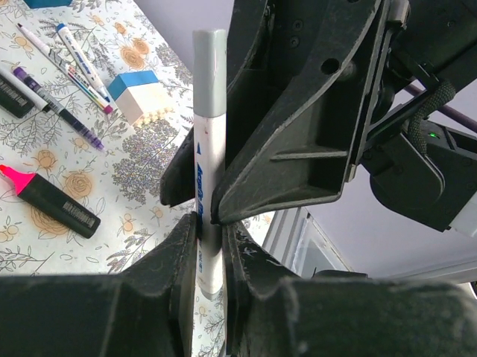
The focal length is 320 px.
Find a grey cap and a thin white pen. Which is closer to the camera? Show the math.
Grey cap: at (208, 39), depth: about 10.9 cm
Thin white pen: at (63, 31), depth: about 39.1 cm
Compare the depths: 10.9 < 39.1
Closer to the camera: grey cap
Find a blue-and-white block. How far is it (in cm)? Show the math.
Location: (142, 100)
Endpoints: (125, 73), (154, 120)
Span in the image = sqrt((154 - 125)^2 + (120 - 73)^2) = 55 px
Physical span: about 6.8 cm
Depth = focal length * physical span / span in the image = 320 * 6.8 / 55 = 39.6 cm
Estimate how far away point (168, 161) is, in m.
0.439
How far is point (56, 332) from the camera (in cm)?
3.0
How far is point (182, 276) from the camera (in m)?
0.078
